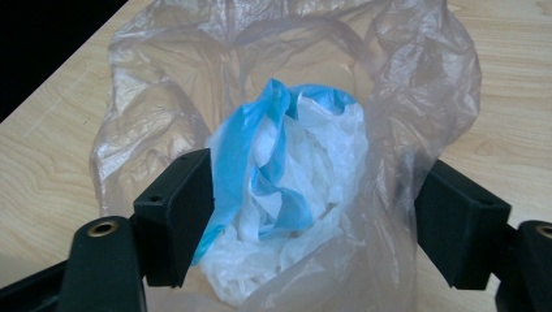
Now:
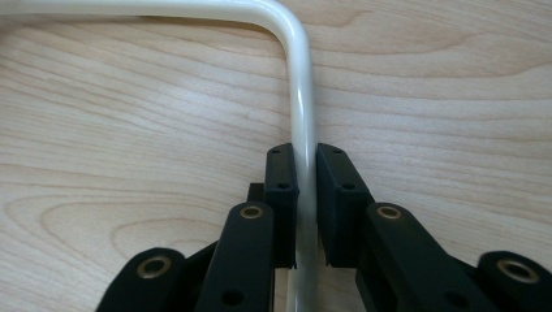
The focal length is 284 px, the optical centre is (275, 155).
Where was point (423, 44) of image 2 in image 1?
out of view
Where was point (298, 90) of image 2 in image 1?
out of view
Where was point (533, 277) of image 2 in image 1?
on the gripper
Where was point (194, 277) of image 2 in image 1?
on the gripper
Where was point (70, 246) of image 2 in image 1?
out of view
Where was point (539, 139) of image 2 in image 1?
out of view
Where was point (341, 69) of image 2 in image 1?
out of view
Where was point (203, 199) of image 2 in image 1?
out of view
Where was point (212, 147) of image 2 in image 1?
out of view
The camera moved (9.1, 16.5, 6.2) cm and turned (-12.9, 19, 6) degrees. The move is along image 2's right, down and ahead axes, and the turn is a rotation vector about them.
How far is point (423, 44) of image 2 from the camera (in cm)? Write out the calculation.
Same point in image 1: out of view, so can't triangulate
Depth by eye ≈ 13.3 cm
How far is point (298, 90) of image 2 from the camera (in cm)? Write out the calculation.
Same point in image 1: out of view, so can't triangulate
Depth by eye ≈ 10.1 cm
